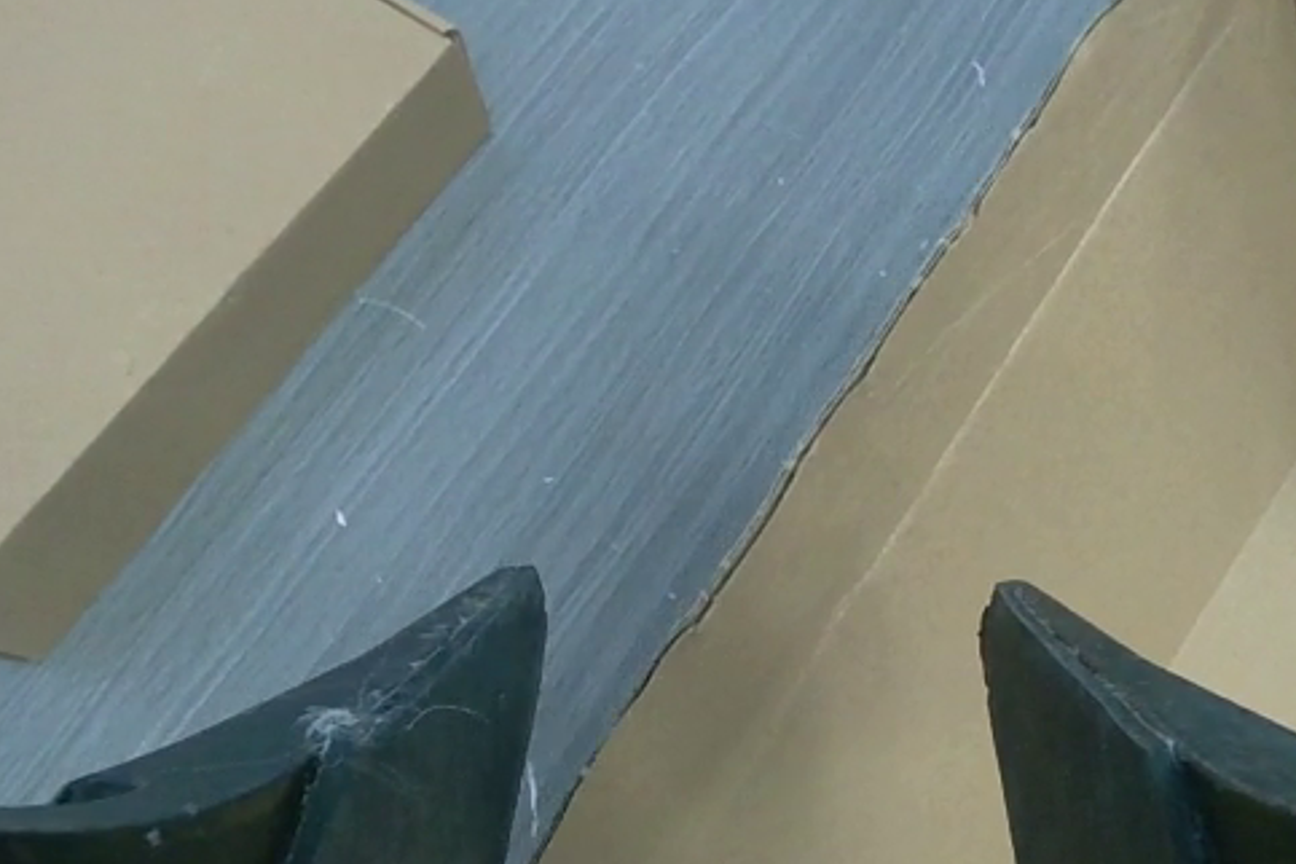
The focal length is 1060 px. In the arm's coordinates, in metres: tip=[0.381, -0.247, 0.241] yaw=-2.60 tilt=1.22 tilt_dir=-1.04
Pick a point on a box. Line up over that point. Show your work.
Box: at (181, 124)
Going straight down, the gripper lands at: (749, 731)
Error right in the picture ~ -0.198 m
Error up in the picture ~ 0.195 m
Picture right, in the arm's axes = (cos(yaw), sin(yaw)) = (cos(-2.60), sin(-2.60)) = (-0.857, -0.516)
Picture up, in the arm's axes = (-sin(yaw), cos(yaw)) = (0.516, -0.857)
Move = error right * picture right + error up * picture up = -0.198 * (-0.857, -0.516) + 0.195 * (0.516, -0.857) = (0.270, -0.065) m
New position = tip + move = (0.381, -0.247) + (0.270, -0.065) = (0.651, -0.312) m
Distance to move = sqrt(0.270**2 + (-0.065)**2) = 0.278 m
Lined up before moving (within 0.02 m)? 0.278 >= 0.02, so no
